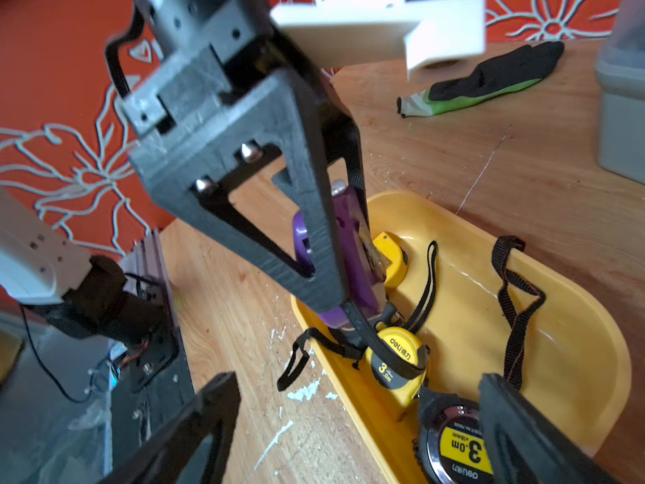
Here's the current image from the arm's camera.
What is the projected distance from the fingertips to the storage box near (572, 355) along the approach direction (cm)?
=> 8.8 centimetres
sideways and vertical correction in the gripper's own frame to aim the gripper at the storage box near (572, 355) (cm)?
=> right 15.9 centimetres and down 8.4 centimetres
